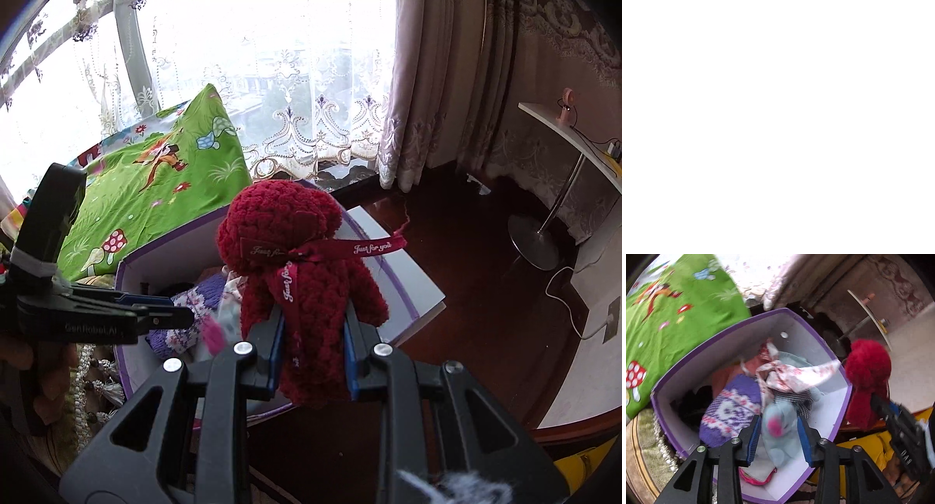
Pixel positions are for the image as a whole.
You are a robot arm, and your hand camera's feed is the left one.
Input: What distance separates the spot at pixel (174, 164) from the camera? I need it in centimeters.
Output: approximately 41.6 centimeters
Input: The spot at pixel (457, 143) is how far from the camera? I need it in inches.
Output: approximately 46.5 inches
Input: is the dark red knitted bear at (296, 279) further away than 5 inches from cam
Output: no
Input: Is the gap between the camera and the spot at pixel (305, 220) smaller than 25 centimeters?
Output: yes
